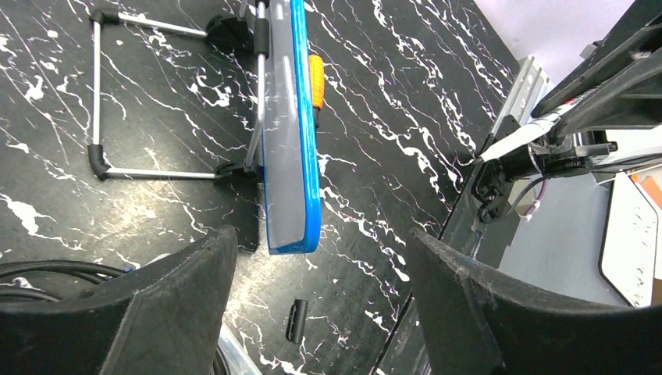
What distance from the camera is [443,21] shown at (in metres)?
0.568

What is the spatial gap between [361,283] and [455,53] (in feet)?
1.391

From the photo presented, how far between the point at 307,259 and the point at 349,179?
0.111 metres

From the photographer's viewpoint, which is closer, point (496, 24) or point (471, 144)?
point (471, 144)

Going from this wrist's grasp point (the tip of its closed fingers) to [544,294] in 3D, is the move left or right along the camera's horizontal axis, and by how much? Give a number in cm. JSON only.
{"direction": "right", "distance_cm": 5.2}

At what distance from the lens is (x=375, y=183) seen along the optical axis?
0.425m

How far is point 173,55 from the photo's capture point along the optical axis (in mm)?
330

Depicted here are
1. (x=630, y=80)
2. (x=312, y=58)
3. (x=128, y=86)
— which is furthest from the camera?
(x=312, y=58)

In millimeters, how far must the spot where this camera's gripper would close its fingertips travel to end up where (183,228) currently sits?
200

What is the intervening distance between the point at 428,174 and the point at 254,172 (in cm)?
26.0

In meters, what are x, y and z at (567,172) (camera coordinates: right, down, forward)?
(0.334, -0.025, 0.459)

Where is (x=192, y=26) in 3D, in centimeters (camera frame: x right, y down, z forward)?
(-13.7, -16.9, 34.6)

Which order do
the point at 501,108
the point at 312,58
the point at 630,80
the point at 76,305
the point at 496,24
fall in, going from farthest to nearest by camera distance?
1. the point at 496,24
2. the point at 501,108
3. the point at 312,58
4. the point at 630,80
5. the point at 76,305

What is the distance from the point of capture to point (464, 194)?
20.11 inches

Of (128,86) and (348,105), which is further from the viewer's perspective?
(348,105)

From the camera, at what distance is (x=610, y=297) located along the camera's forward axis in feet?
2.205

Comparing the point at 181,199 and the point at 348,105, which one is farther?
the point at 348,105

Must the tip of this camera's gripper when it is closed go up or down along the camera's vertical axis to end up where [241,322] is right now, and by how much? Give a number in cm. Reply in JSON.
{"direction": "down", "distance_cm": 10.5}

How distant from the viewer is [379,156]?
0.437 m

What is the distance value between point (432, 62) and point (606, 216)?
0.555 m

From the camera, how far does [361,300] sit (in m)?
0.382

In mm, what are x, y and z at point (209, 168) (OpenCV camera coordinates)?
(-112, -22, 327)

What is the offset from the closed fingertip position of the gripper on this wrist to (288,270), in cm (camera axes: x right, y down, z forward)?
(-3.5, 6.4, 19.7)

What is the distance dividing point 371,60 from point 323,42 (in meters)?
0.077

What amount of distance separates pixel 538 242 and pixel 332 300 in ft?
1.390

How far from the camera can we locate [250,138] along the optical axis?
0.353 meters

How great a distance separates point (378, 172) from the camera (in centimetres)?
43.1
